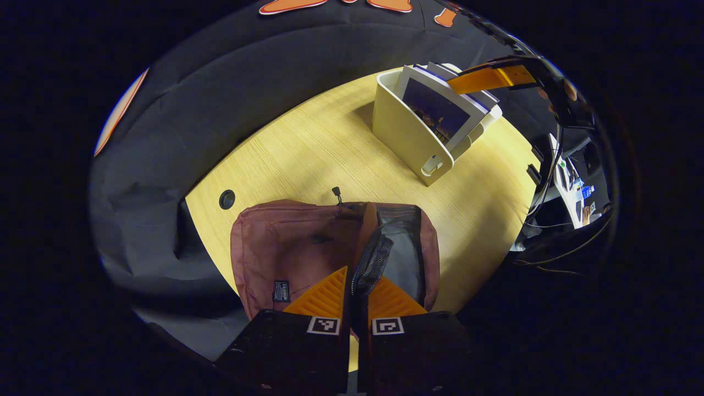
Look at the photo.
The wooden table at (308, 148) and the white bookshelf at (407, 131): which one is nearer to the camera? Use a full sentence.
Weighing the wooden table at (308, 148) against the white bookshelf at (407, 131) for camera distance, the nearer is the white bookshelf.

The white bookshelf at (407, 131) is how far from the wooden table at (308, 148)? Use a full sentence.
The segment joining the wooden table at (308, 148) and the white bookshelf at (407, 131) has a length of 9.9 in.

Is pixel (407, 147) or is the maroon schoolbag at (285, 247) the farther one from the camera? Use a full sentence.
Measured from the camera, the farther of pixel (407, 147) and the maroon schoolbag at (285, 247) is pixel (407, 147).

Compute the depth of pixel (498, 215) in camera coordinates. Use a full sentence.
The distance from the camera to pixel (498, 215) is 15.4 in.

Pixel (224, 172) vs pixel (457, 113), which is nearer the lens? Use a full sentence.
Comparing pixel (224, 172) and pixel (457, 113), the smaller distance from the camera belongs to pixel (457, 113).

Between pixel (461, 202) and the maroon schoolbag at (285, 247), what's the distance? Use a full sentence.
The estimated distance from the maroon schoolbag at (285, 247) to pixel (461, 202) is 16.9 in.

